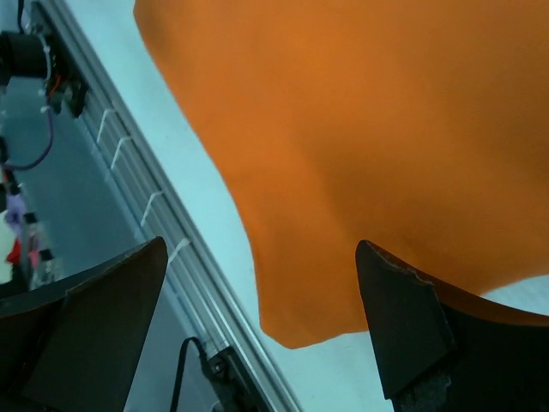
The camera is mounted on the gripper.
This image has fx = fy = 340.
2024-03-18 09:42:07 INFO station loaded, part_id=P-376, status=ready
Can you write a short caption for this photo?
An open black gripper hovers over a piece of orange fabric on a white surface beside a metal rail.

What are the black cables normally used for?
Carrying power or signals

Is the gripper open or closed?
It is open

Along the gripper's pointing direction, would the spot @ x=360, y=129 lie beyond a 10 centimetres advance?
No.

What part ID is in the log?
P-376

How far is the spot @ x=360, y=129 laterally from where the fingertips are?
Something like 5.1 centimetres right.

